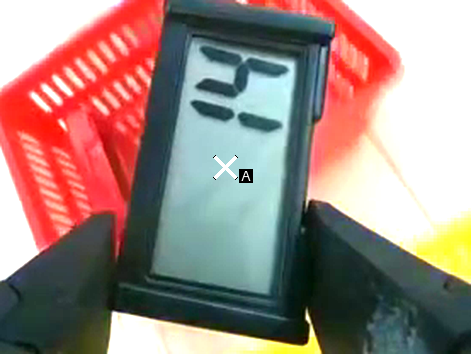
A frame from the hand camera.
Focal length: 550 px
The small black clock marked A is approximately 3 cm in width.
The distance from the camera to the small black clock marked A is 10 cm.
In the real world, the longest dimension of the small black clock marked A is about 6 cm.
